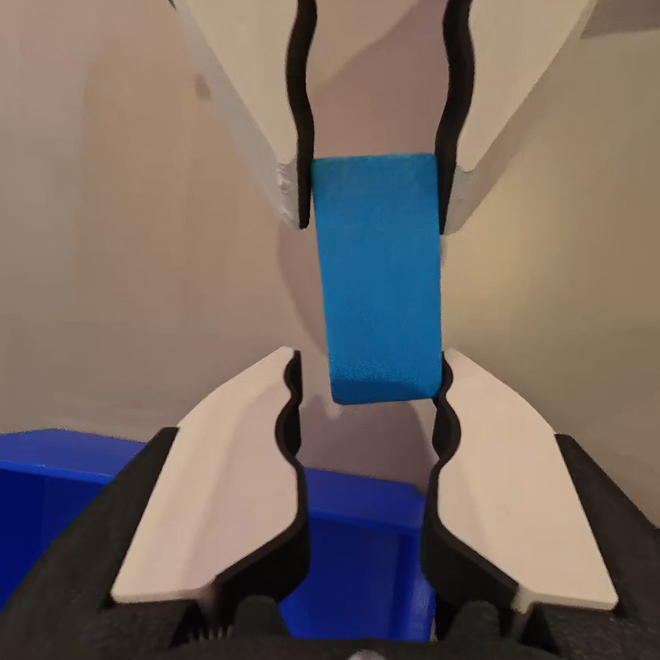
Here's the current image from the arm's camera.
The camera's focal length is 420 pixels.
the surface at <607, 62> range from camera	26 cm
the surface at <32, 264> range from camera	33 cm
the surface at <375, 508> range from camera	20 cm
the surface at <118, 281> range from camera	32 cm
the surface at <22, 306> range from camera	33 cm
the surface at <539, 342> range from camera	26 cm
